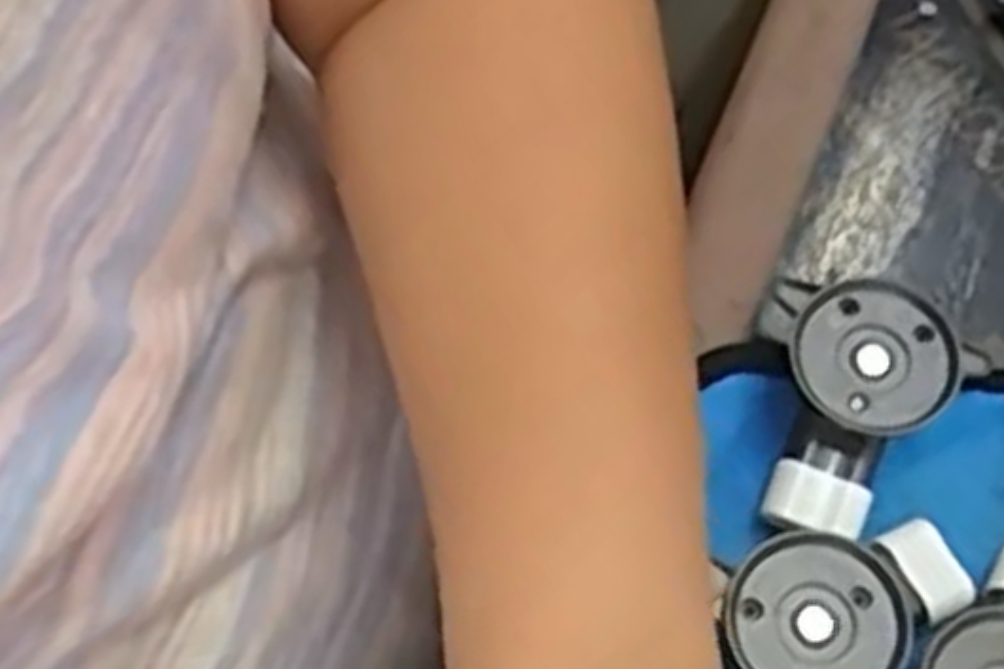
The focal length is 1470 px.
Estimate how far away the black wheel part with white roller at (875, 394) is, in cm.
37.9
